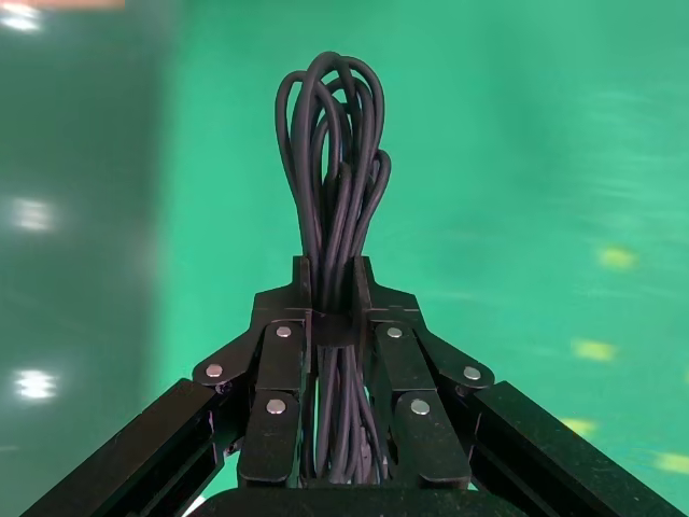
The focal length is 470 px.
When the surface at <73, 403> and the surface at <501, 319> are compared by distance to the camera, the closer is the surface at <501, 319>.
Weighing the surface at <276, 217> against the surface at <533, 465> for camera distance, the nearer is the surface at <533, 465>.
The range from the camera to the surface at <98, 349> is 43.6 cm.
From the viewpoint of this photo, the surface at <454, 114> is 30.0 cm away.
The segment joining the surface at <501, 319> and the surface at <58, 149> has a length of 39.2 cm.
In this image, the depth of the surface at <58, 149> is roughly 39.8 cm.
